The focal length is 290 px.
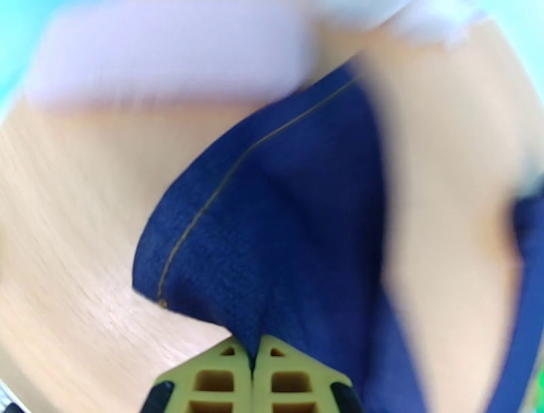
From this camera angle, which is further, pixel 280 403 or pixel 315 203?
pixel 315 203

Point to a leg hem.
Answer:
[204, 272]

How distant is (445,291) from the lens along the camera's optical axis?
0.556 ft

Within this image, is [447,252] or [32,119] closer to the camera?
[32,119]

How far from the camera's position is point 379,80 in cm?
16.4

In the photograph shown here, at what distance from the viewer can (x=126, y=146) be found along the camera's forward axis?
0.144m

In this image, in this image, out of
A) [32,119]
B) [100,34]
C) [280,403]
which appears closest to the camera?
[280,403]

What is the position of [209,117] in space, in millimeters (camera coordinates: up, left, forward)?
(50, 26, 150)

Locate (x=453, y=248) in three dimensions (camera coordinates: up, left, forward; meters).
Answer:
(-0.030, -0.147, 0.170)

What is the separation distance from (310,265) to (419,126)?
124 millimetres

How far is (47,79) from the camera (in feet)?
0.363

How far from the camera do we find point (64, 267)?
0.139 meters

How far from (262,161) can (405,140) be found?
0.099m

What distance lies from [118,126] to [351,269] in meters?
0.158

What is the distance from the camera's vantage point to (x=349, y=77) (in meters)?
0.160

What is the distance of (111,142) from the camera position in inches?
5.64

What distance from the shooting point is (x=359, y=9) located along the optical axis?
12.9 cm

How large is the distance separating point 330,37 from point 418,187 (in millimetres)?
117
